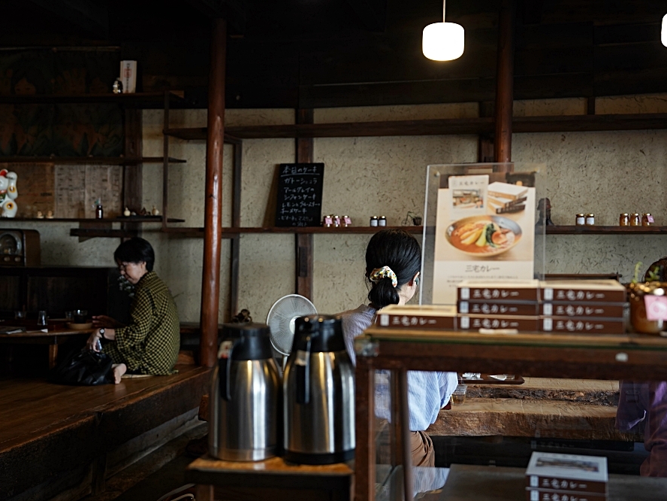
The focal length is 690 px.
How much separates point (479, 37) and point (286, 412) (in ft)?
14.5

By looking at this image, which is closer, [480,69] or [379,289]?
[379,289]

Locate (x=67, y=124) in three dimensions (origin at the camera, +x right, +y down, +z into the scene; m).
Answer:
(-2.32, -1.10, 6.04)

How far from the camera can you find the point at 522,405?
2.38m

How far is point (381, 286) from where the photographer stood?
2.27 metres

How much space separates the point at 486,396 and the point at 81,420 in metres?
2.23

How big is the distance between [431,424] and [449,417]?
13 cm

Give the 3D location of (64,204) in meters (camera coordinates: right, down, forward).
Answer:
(-2.34, -0.40, 6.02)

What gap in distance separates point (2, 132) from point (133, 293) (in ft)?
6.49

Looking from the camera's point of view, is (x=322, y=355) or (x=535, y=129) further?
(x=535, y=129)

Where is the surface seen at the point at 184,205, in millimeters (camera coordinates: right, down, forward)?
(-1263, -379, 5843)

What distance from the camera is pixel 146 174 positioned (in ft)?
19.4

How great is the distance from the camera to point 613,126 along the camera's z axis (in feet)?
16.0

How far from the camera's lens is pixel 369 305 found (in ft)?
7.84

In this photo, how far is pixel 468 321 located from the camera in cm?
137

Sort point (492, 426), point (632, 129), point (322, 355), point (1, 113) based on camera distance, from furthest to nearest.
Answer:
point (1, 113), point (632, 129), point (492, 426), point (322, 355)

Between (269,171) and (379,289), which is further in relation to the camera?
(269,171)

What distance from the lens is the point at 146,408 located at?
441cm

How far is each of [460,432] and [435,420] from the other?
5.6 inches

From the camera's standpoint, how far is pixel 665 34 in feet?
11.8

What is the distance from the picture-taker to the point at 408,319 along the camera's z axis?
139cm

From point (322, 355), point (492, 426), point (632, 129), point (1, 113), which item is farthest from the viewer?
point (1, 113)

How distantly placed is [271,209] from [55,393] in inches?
84.5
